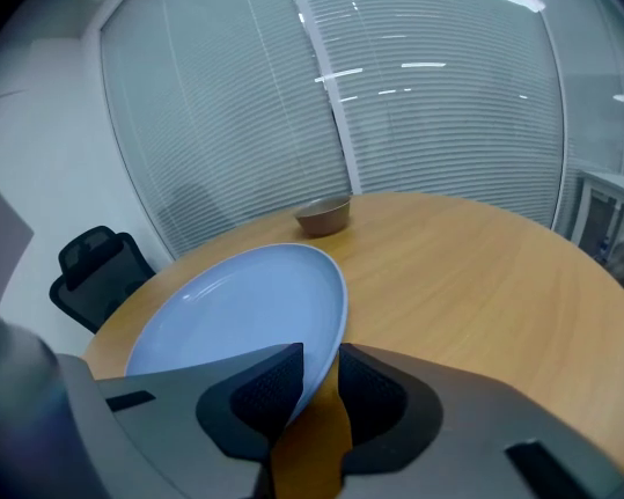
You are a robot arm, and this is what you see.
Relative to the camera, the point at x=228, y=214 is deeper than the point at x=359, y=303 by 57.7 centimeters.
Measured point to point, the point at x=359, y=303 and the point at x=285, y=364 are 8.3 centimeters apart.
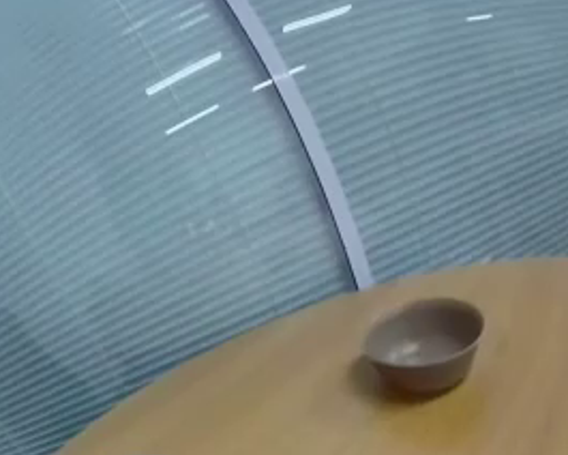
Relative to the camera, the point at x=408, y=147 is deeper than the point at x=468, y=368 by 37.4 centimeters.
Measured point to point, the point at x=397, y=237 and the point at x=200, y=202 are 36.5 centimeters apart.
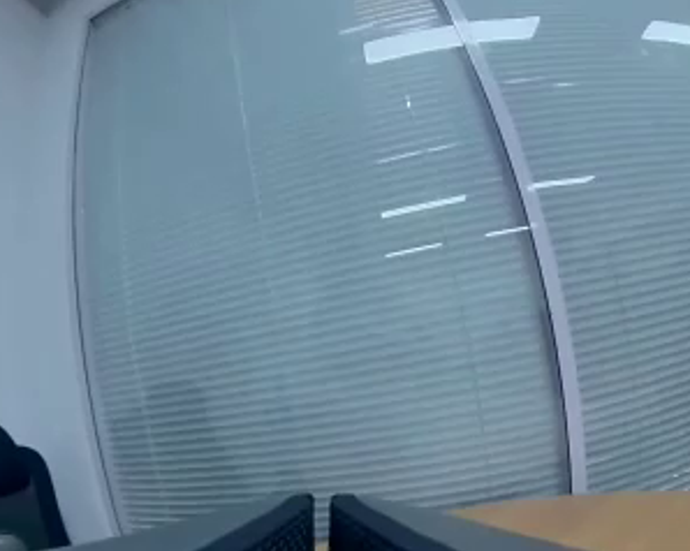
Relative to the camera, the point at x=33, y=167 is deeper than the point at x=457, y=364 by 23.5 centimeters.
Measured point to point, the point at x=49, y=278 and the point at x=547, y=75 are 129.6 centimeters apart.
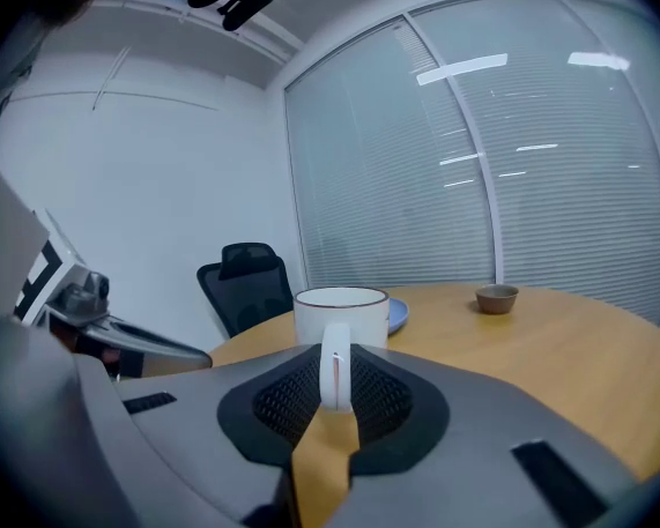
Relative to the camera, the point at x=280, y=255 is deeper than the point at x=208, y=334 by 34.9 centimeters.
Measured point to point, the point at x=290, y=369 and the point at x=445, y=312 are 45.1 centimeters apart.
